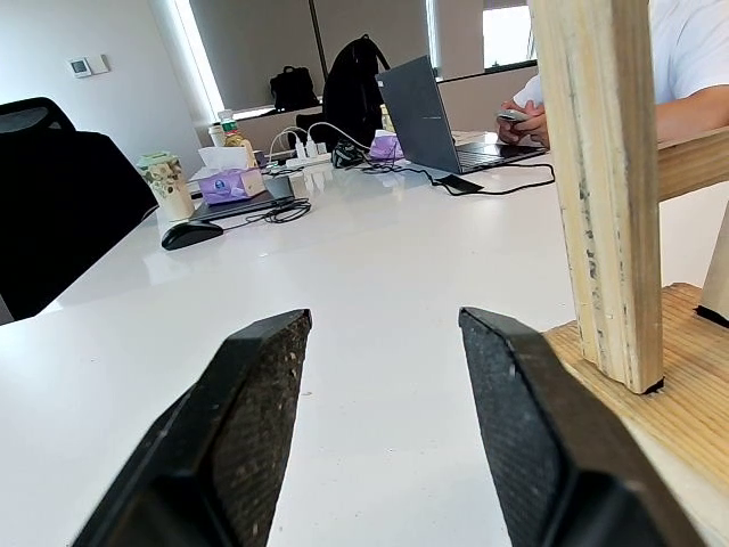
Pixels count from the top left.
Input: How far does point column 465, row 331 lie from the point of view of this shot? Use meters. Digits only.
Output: 0.098
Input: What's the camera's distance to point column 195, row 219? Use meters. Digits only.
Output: 0.756
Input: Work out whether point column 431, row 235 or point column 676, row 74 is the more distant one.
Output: point column 676, row 74
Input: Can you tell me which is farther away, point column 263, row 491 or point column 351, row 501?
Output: point column 351, row 501
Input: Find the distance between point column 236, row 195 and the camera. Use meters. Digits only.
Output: 0.814
